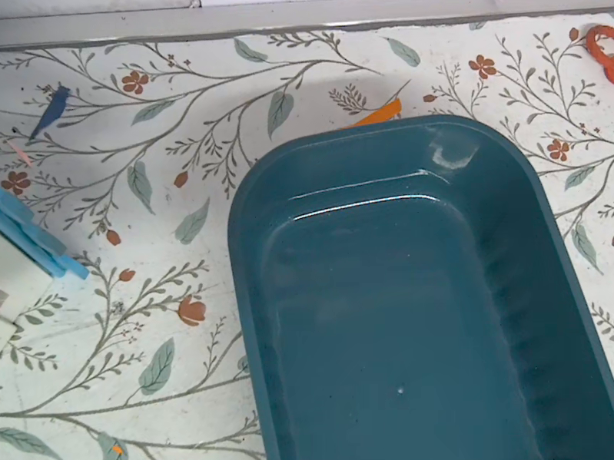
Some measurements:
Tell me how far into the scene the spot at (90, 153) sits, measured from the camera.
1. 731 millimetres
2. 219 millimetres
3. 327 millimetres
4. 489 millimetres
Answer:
3
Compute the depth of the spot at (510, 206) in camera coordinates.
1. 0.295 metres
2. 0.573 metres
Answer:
1
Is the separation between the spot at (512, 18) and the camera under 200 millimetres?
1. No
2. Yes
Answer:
1
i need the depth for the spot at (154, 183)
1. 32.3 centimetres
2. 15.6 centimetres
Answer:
1
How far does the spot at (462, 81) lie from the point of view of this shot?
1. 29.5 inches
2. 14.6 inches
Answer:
2
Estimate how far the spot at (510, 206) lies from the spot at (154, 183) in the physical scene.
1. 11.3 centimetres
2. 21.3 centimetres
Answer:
2
